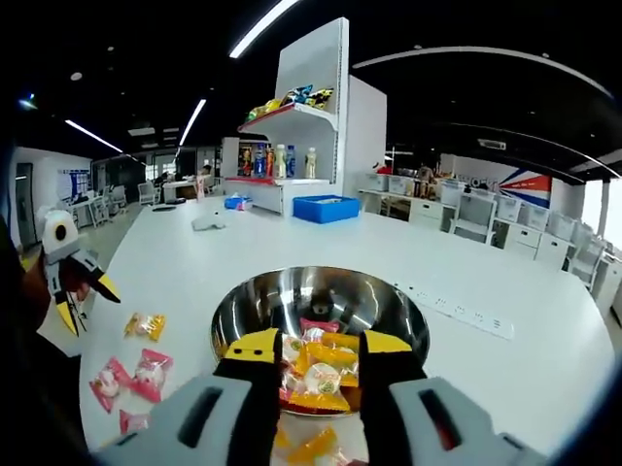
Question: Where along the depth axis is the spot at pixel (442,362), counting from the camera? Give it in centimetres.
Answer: Roughly 19cm from the viewpoint.

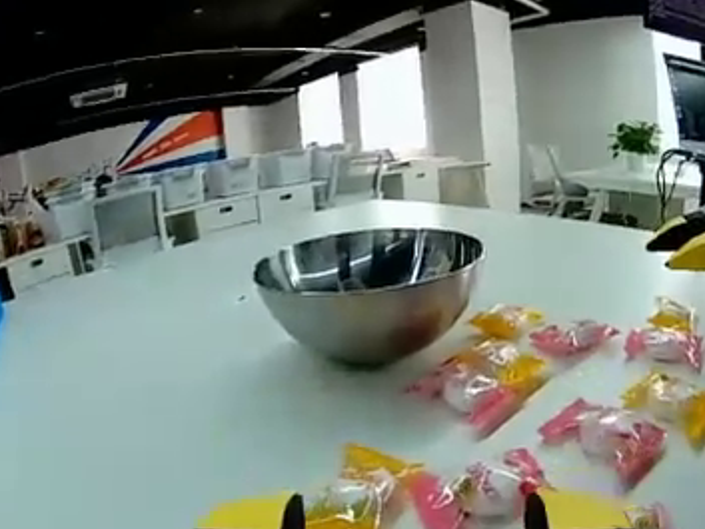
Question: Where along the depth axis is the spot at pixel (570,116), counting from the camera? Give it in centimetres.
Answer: Roughly 424cm from the viewpoint.

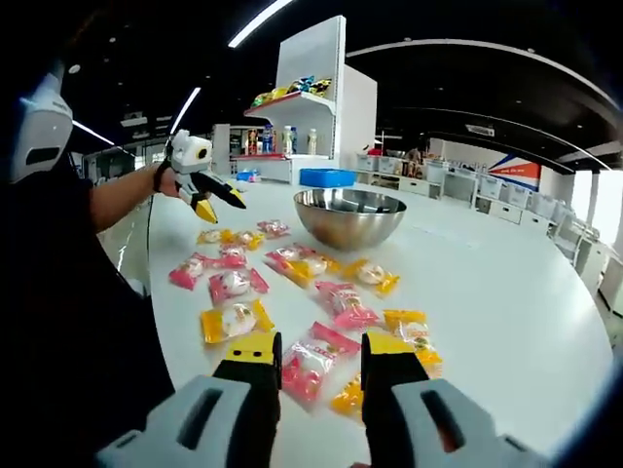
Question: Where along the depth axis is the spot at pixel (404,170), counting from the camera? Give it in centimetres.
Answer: Roughly 239cm from the viewpoint.

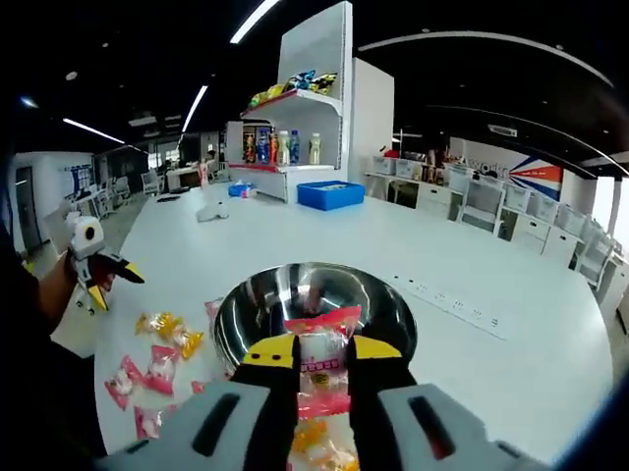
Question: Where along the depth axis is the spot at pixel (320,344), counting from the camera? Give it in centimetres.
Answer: Roughly 10cm from the viewpoint.

